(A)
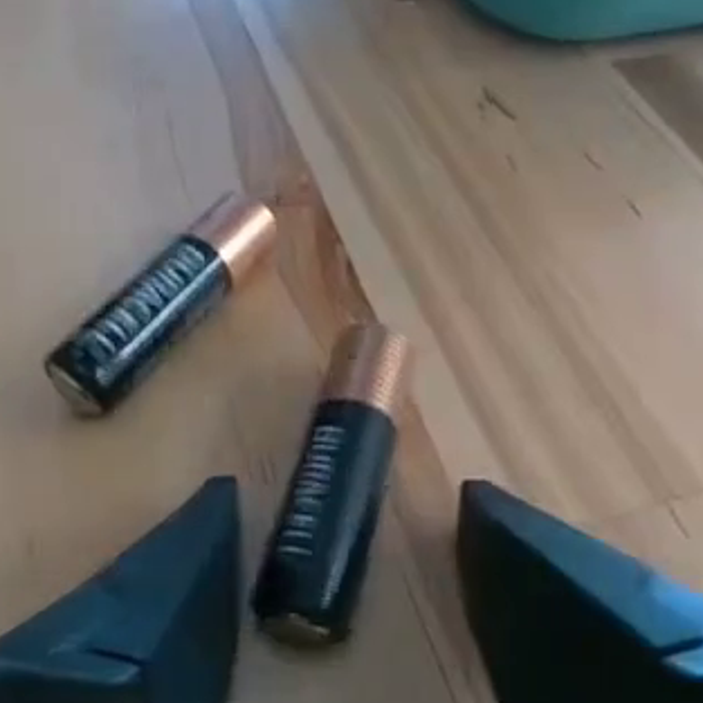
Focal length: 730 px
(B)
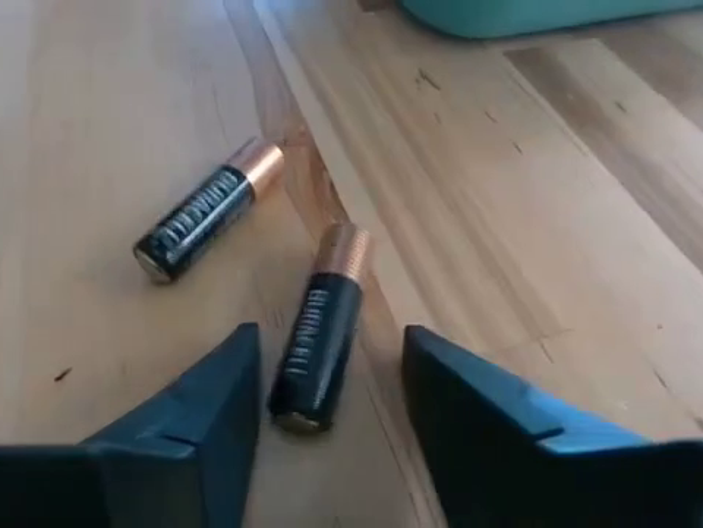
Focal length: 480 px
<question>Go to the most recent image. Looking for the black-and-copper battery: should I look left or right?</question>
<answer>Left.</answer>
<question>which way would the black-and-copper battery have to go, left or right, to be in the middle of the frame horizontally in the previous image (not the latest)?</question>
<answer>Right.</answer>
